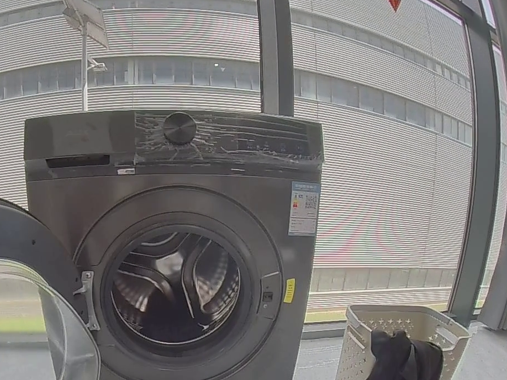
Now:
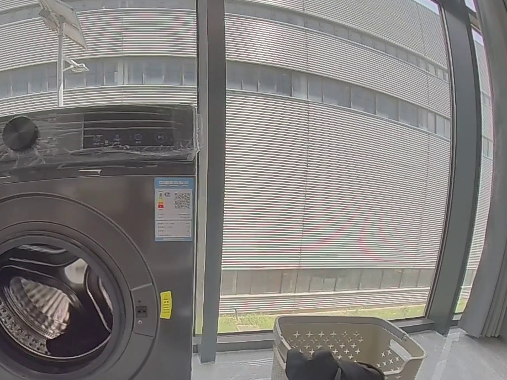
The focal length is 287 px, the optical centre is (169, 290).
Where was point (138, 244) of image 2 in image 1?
[273, 237]
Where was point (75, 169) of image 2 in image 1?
[228, 167]
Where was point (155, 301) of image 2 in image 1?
[280, 287]
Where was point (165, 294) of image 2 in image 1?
[290, 281]
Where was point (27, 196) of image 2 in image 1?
[179, 188]
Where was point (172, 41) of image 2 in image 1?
[238, 50]
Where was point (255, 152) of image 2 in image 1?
hidden
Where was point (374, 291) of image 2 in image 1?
[405, 287]
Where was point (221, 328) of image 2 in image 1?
hidden
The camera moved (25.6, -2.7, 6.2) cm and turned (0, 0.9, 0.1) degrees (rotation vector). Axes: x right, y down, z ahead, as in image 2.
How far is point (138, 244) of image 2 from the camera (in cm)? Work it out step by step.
Same point in image 1: (273, 237)
Lens distortion: too large to triangulate
Estimated depth ≈ 49.6 cm
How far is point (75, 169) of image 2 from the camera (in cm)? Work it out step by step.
Same point in image 1: (228, 167)
Lens distortion: too large to triangulate
Estimated depth ≈ 43.9 cm
